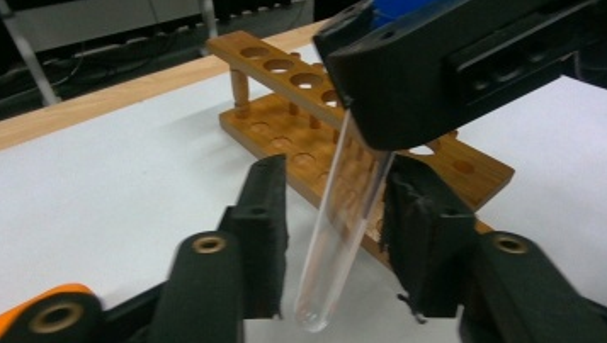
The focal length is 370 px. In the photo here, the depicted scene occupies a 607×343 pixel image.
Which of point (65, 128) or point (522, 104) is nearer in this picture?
point (65, 128)

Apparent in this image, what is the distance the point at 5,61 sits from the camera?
1.74 meters

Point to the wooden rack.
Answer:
(317,123)

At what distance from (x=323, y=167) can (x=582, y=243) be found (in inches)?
7.32

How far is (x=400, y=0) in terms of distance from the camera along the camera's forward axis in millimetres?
79

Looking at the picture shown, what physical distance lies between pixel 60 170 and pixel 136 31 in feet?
6.57

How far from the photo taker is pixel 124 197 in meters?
0.28

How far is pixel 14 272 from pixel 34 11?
1.51m

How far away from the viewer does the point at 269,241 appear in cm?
7.8

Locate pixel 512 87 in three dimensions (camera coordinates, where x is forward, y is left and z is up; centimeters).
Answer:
(7.0, -4.0, 1.6)

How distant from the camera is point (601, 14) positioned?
0.199ft

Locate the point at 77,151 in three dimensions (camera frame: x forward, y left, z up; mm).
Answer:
(327, 202, 17)

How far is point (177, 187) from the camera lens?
292 mm

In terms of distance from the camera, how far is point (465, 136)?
1.123 feet

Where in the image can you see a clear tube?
(342, 224)

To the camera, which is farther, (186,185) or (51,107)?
(51,107)

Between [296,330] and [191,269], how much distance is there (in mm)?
157

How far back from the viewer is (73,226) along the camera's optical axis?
262mm

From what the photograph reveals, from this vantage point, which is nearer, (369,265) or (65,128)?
(369,265)
